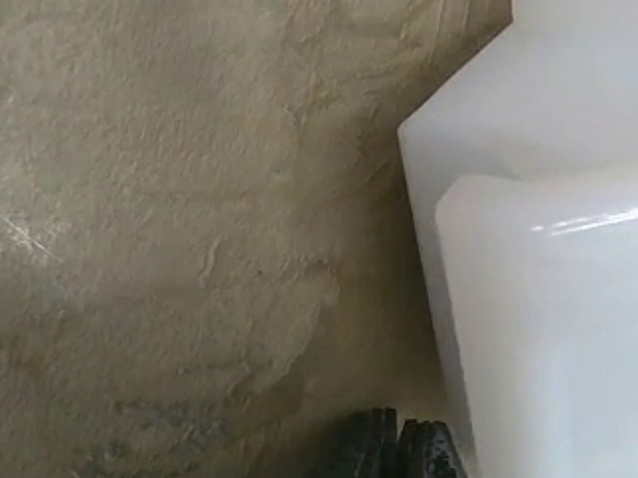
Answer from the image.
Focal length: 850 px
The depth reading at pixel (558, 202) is 4.1 inches.
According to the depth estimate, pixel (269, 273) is 4.8 inches from the camera.
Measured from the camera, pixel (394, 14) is 4.9 inches away.
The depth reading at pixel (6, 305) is 3.7 inches.
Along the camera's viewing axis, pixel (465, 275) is 4.3 inches out.
